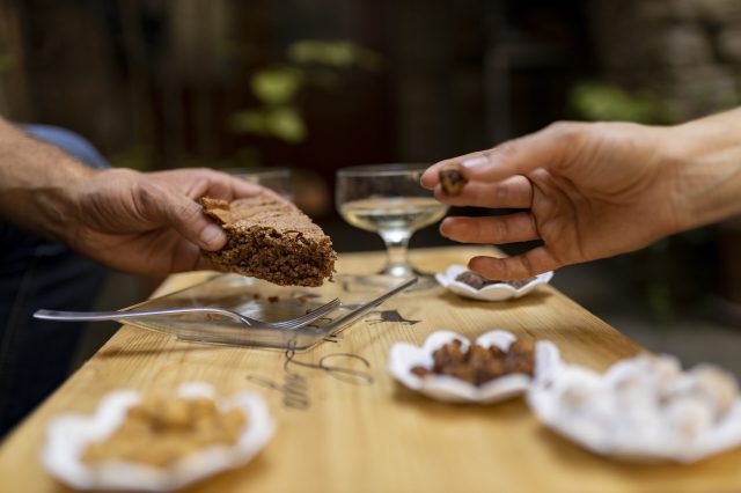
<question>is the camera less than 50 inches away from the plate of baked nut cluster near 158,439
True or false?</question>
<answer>true</answer>
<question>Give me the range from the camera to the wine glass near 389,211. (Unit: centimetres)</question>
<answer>approx. 81.8 centimetres</answer>
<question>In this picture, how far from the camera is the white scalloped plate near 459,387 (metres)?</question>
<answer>approx. 0.521 metres</answer>
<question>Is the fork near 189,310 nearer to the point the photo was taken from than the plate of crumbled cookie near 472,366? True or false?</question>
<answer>false</answer>
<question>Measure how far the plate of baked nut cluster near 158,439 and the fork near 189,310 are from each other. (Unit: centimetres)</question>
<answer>approx. 18.2 centimetres</answer>
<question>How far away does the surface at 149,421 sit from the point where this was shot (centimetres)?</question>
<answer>approx. 49.6 centimetres</answer>
